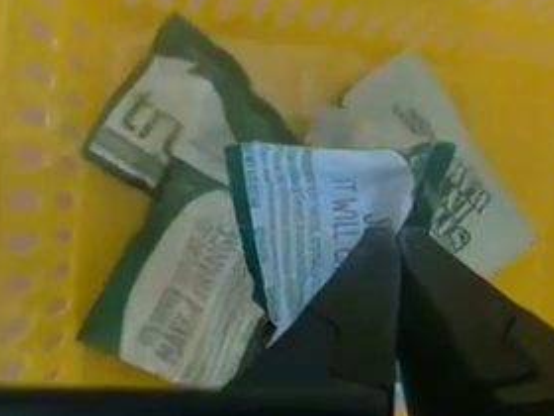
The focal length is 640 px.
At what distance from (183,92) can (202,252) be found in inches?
1.42

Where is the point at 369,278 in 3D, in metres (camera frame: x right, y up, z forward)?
(0.012, -0.009, 0.086)

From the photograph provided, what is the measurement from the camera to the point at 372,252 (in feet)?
0.312

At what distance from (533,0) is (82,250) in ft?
0.368

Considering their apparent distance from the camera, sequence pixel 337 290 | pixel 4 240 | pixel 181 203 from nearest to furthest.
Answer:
pixel 337 290 → pixel 4 240 → pixel 181 203

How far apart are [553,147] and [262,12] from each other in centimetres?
9.0

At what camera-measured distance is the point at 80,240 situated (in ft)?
0.474

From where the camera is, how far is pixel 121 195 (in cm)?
14.8

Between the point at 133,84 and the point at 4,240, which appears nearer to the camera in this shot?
the point at 4,240

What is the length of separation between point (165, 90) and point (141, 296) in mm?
46

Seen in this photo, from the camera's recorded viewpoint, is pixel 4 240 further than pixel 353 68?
No

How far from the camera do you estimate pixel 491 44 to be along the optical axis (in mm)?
152

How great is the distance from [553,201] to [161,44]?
0.367ft

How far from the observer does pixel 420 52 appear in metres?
0.157

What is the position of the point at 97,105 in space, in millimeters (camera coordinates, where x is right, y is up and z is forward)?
(-40, 23, 145)

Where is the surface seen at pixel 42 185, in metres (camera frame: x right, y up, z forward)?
(-0.042, 0.004, 0.119)

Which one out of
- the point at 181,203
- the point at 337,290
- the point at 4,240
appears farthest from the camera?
the point at 181,203

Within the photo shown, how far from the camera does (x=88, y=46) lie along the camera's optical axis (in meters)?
0.136

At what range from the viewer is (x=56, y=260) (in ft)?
0.429

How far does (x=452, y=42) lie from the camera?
15.2 cm

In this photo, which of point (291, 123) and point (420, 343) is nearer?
point (420, 343)

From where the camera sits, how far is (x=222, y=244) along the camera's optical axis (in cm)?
14.1
